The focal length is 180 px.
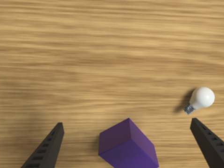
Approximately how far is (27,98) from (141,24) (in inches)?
6.16

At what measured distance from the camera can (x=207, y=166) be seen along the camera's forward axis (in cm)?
29.4

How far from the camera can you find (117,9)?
0.532ft

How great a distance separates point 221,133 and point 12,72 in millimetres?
283

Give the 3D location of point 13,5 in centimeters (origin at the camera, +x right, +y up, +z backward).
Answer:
(-8.7, 6.9, -16.1)

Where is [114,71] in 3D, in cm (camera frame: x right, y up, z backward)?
(0.2, 1.4, -19.6)

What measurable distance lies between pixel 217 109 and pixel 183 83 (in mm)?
67

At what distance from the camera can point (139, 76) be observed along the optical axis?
0.20 m

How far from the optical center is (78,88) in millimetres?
208

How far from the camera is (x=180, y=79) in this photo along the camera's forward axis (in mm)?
202

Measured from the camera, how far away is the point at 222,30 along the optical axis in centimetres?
17.1

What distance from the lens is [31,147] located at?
0.866 feet

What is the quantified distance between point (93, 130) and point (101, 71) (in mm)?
93

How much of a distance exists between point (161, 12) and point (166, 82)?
0.255 feet

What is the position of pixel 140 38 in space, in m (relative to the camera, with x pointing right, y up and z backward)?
(0.028, 0.045, -0.176)

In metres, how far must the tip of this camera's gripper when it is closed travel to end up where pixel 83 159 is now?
0.18

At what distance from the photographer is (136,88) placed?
0.21m

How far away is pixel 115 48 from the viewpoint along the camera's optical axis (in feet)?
0.60

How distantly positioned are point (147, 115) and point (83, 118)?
8.4 cm
